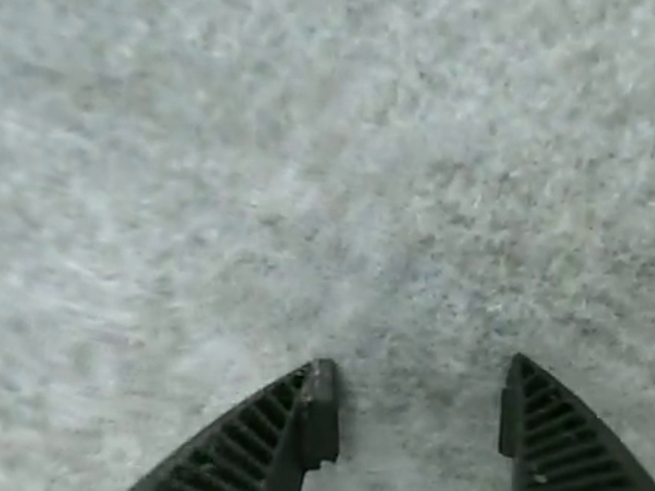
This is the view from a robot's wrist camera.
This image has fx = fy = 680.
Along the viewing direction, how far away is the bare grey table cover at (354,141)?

Roughly 11.3 cm from the viewpoint.

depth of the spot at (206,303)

Estimated at 11.9 cm.

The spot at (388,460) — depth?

Somewhere near 12.3 cm.

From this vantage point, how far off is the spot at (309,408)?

10.8 cm from the camera.

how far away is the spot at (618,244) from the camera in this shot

Somewhere near 11.5 cm.

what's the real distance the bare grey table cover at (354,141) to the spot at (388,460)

That's roughly 5.8 cm.

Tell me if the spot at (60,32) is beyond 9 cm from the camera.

yes

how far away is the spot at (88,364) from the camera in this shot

Its depth is about 12.2 cm.

